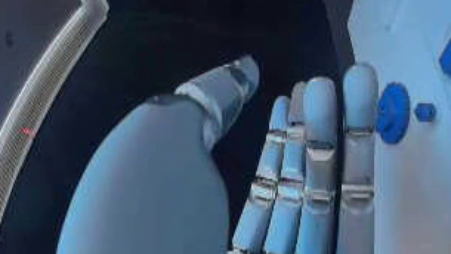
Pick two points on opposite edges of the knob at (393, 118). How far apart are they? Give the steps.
Actual size ≈ 5.6 cm
Endpoints: (391, 144), (396, 84)
Size in pixels = √((396 - 391)² + (144 - 84)²) = 60 px
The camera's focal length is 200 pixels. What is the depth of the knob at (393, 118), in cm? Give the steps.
Distance from the camera = focal length × actual size / size in pixels = 200 × 5.6 / 60 = 18.7 cm
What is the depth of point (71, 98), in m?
1.18
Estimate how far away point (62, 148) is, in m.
1.03
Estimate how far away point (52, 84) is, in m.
1.20
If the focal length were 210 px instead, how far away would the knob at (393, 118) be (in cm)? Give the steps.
Distance from the camera = focal length × actual size / size in pixels = 210 × 5.6 / 60 = 19.6 cm
